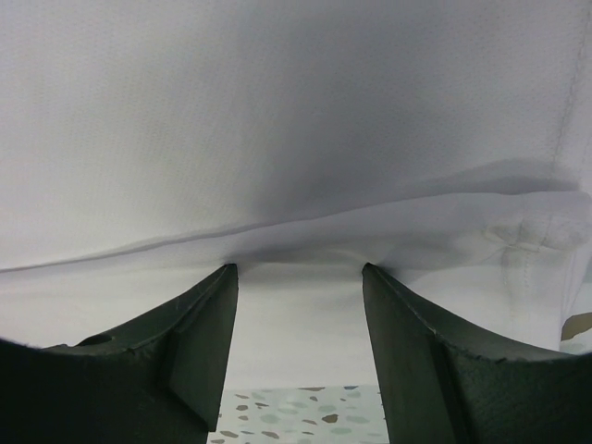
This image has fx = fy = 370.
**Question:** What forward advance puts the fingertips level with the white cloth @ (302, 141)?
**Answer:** 0.009 metres.

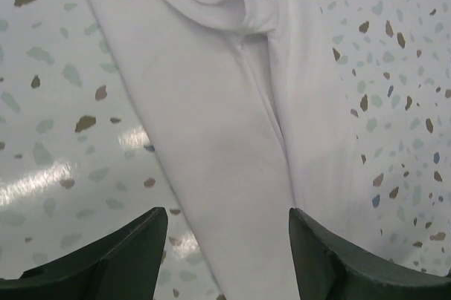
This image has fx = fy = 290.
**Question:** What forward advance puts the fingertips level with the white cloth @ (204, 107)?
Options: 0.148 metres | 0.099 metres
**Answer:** 0.148 metres

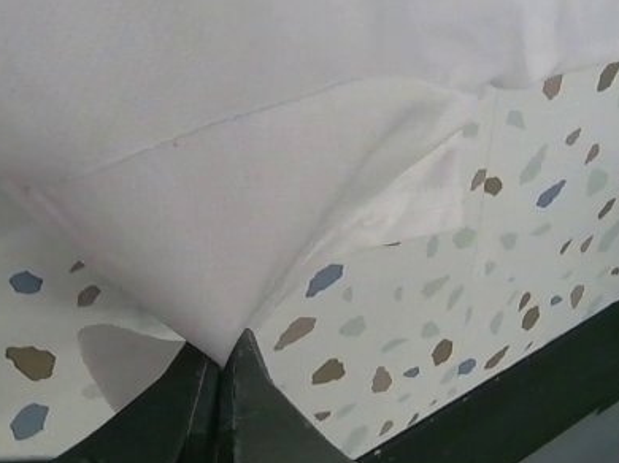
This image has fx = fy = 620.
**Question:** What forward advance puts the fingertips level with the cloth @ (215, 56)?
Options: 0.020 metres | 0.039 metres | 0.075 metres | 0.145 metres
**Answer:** 0.075 metres

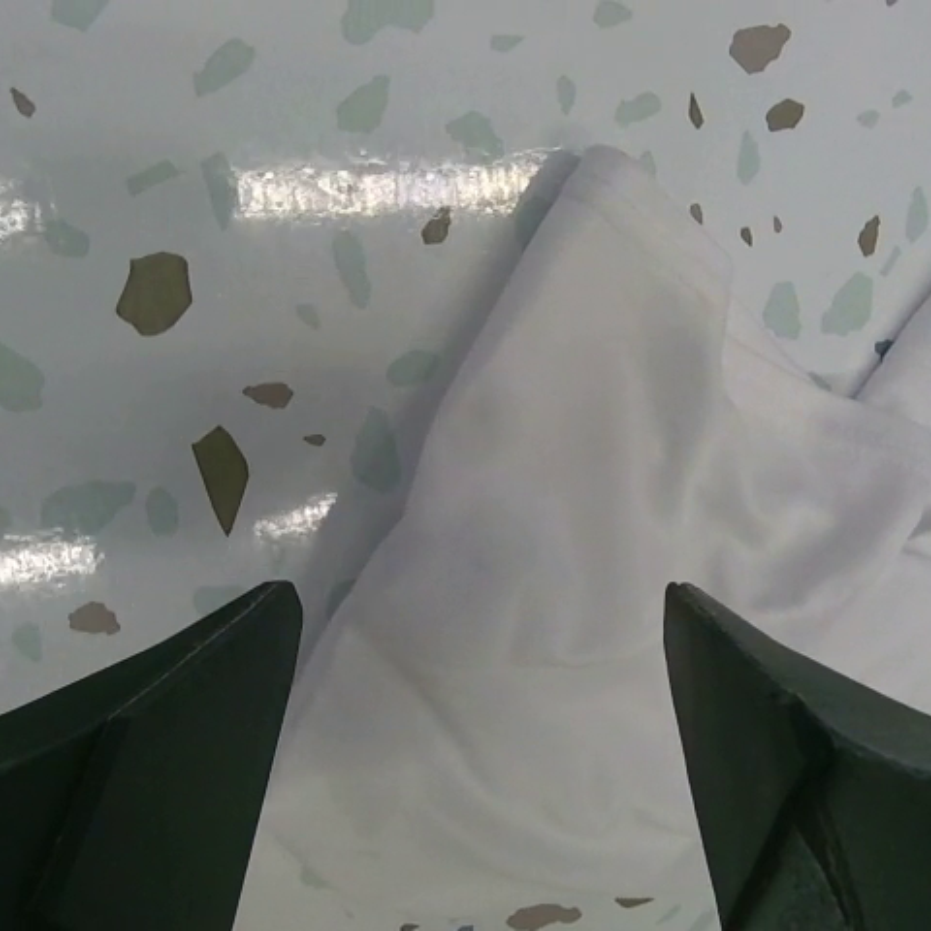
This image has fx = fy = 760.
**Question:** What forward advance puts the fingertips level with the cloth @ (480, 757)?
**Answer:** 0.005 metres.

